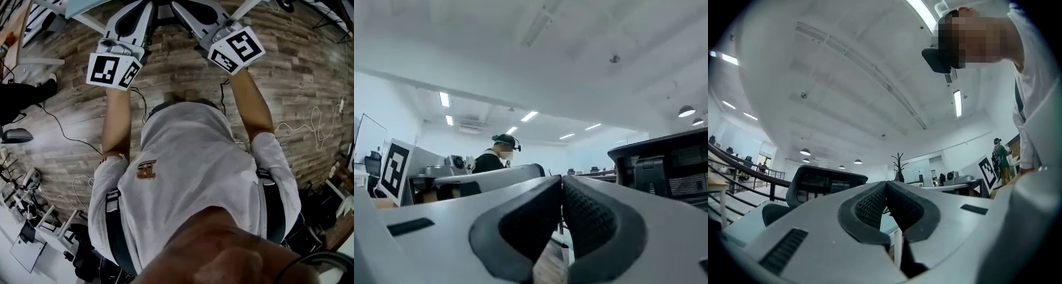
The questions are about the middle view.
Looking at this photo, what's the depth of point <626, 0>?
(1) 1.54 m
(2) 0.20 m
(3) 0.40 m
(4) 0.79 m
1
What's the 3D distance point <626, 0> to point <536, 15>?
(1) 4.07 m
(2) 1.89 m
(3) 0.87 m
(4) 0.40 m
2
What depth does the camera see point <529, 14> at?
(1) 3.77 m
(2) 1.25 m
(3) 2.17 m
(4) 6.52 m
3
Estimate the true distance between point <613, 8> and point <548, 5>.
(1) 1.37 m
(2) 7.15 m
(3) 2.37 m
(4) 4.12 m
1
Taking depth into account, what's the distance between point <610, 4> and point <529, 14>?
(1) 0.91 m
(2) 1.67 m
2
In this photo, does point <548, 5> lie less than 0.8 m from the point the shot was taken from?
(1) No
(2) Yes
1
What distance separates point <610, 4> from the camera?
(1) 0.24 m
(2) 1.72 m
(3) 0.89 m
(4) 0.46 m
2
